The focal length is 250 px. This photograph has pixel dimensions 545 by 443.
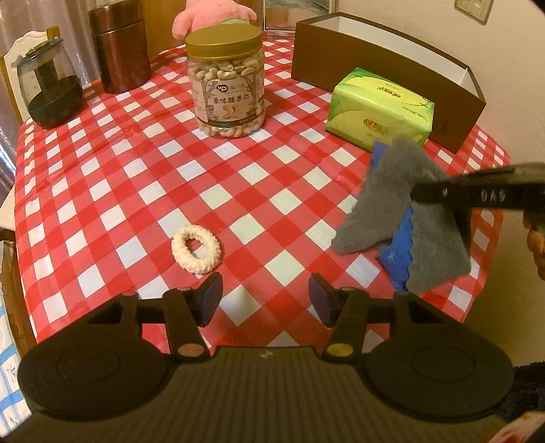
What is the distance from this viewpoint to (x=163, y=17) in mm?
453

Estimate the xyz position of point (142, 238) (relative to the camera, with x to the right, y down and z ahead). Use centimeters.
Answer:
(-12.7, 2.3, 24.0)

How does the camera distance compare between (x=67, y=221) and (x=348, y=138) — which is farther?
(x=348, y=138)

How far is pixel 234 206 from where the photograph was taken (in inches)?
10.61

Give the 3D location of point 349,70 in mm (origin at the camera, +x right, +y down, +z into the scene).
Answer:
(141, -245, 362)

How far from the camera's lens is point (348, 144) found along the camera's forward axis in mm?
334

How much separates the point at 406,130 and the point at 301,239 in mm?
186

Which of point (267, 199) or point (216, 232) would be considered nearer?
point (216, 232)

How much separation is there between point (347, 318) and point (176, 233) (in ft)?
0.62

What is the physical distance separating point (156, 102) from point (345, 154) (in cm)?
32.1

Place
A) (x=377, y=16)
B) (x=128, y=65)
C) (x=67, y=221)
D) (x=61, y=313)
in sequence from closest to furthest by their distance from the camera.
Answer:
1. (x=61, y=313)
2. (x=67, y=221)
3. (x=128, y=65)
4. (x=377, y=16)

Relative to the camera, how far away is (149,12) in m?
0.42

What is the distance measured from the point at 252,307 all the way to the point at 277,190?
13.3 cm

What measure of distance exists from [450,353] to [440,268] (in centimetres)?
17.4

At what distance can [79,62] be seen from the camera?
873 millimetres

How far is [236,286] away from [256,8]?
68.2 centimetres

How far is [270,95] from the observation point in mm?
397

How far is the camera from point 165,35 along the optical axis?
0.49m

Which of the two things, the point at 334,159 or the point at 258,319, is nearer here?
the point at 258,319

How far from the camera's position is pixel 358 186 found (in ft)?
0.96

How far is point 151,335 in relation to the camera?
18.2cm

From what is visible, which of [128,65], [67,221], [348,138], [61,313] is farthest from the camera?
[128,65]

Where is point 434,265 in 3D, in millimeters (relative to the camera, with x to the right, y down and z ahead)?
(151, 45, 188)
